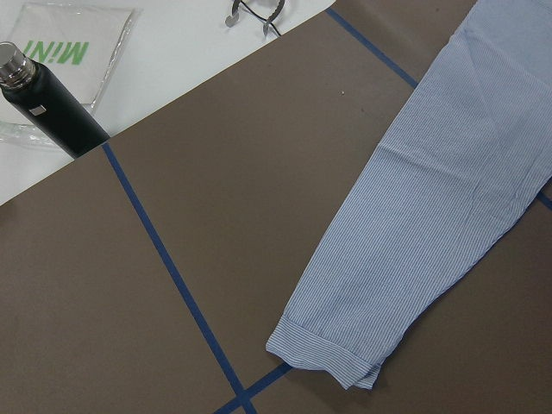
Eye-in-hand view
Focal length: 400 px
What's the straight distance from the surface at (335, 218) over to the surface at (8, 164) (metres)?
0.600 m
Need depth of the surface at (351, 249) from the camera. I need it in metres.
0.463 m
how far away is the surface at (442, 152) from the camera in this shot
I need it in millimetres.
498 mm
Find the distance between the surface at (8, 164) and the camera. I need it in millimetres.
710 mm
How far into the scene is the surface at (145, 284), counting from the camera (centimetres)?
48.3 cm
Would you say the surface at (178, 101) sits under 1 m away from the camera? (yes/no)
yes
